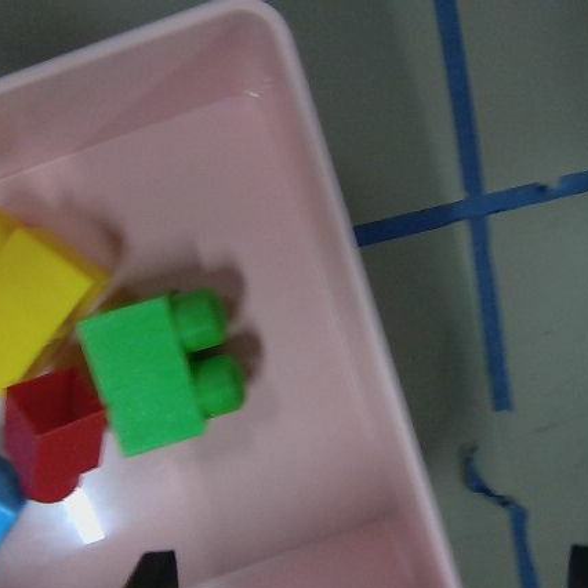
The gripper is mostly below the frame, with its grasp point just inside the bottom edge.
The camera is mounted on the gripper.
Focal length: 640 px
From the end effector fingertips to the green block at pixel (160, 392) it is 14.3 centimeters.
